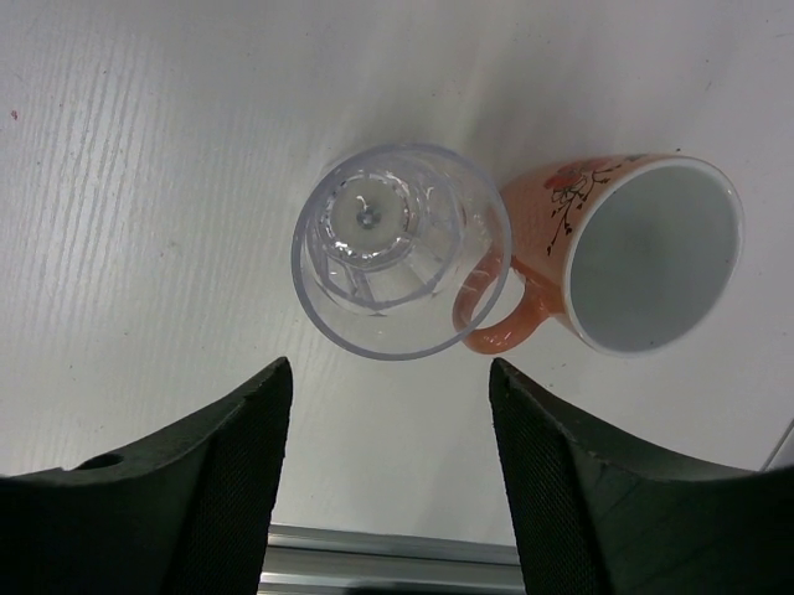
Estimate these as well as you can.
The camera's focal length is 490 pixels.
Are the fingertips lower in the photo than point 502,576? no
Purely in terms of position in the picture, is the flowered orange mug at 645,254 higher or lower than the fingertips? higher
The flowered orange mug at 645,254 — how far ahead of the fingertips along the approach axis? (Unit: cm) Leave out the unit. 8.6
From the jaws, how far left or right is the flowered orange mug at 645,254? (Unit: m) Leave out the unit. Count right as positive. 0.124
